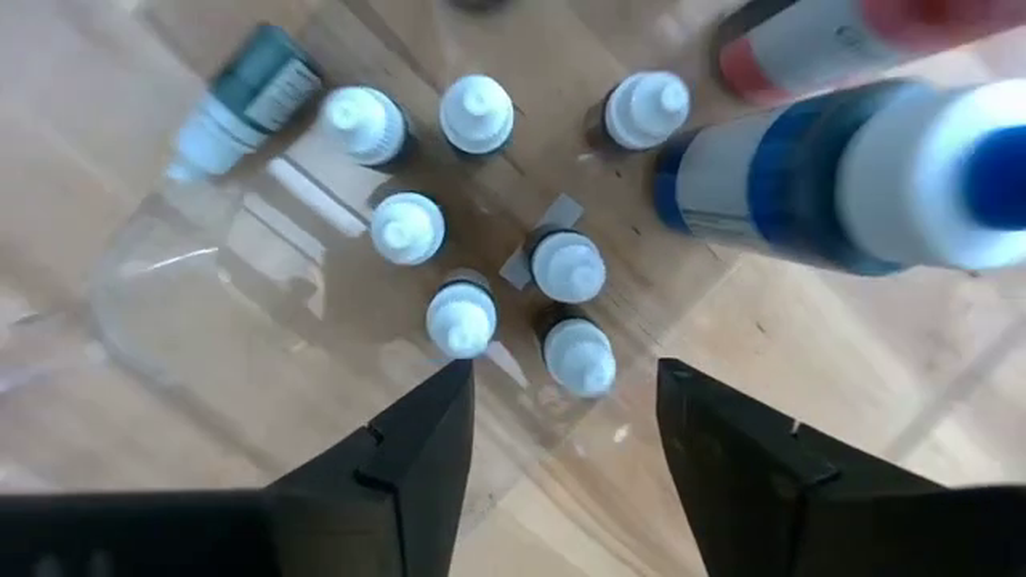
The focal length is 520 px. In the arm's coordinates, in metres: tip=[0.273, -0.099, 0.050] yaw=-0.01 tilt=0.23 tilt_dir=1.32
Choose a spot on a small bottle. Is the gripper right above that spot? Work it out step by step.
Small bottle: pixel (460, 310)
Where the gripper would land: (556, 349)
Gap right in the picture ~ -0.024 m
Gap up in the picture ~ 0.011 m
Picture right, in the arm's axes = (cos(yaw), sin(yaw)) = (cos(-0.01), sin(-0.01)) = (1.000, -0.010)
Picture up, in the arm's axes = (-sin(yaw), cos(yaw)) = (0.010, 1.000)
Move = gap right * picture right + gap up * picture up = -0.024 * (1.000, -0.010) + 0.011 * (0.010, 1.000) = (-0.024, 0.011) m
New position = tip + move = (0.273, -0.099) + (-0.024, 0.011) = (0.249, -0.088) m
Distance to move = sqrt((-0.024)**2 + 0.011**2) = 0.026 m
Lined up (within 0.02 m)? 0.026 >= 0.02, so no
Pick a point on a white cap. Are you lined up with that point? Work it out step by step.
White cap: pixel (475, 112)
Where the gripper would land: (556, 349)
Gap right in the picture ~ -0.020 m
Gap up in the picture ~ 0.056 m
Picture right, in the arm's axes = (cos(yaw), sin(yaw)) = (cos(-0.01), sin(-0.01)) = (1.000, -0.010)
Picture up, in the arm's axes = (-sin(yaw), cos(yaw)) = (0.010, 1.000)
Move = gap right * picture right + gap up * picture up = -0.020 * (1.000, -0.010) + 0.056 * (0.010, 1.000) = (-0.019, 0.056) m
New position = tip + move = (0.273, -0.099) + (-0.019, 0.056) = (0.254, -0.043) m
Distance to move = sqrt((-0.019)**2 + 0.056**2) = 0.059 m
Lined up (within 0.02 m)? 0.059 >= 0.02, so no
